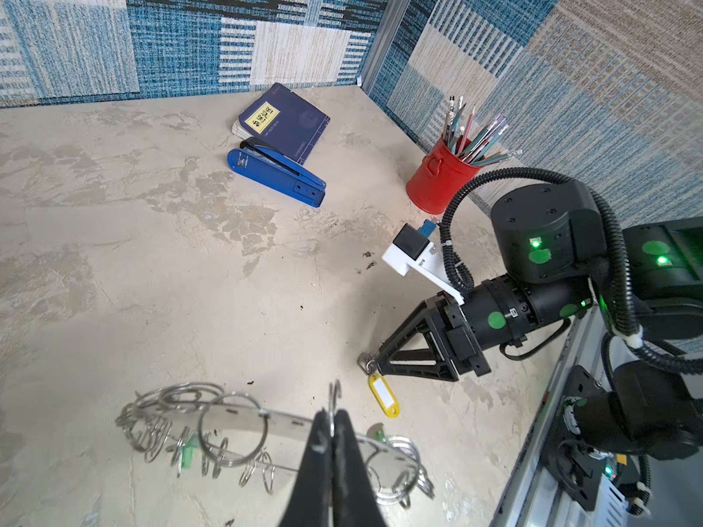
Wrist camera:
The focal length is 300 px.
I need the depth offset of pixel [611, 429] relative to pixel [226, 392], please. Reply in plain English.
Compared with pixel [226, 392], pixel [611, 429] is farther from the lens by 10.6 centimetres.
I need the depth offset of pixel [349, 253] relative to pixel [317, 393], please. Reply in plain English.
Compared with pixel [317, 393], pixel [349, 253] is farther from the lens by 12.7 centimetres.
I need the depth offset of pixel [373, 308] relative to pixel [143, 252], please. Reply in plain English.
Compared with pixel [143, 252], pixel [373, 308] is farther from the lens by 9.5 centimetres.
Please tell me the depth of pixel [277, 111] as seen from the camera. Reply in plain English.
The range from the camera to pixel [277, 111] is 54.5 centimetres.
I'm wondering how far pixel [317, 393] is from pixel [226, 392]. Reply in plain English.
Taking depth into account, pixel [226, 392] and pixel [317, 393] are 9.4 centimetres apart.
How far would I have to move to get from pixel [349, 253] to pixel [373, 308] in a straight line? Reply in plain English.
Going straight from pixel [349, 253] to pixel [373, 308] covers 8.9 centimetres.
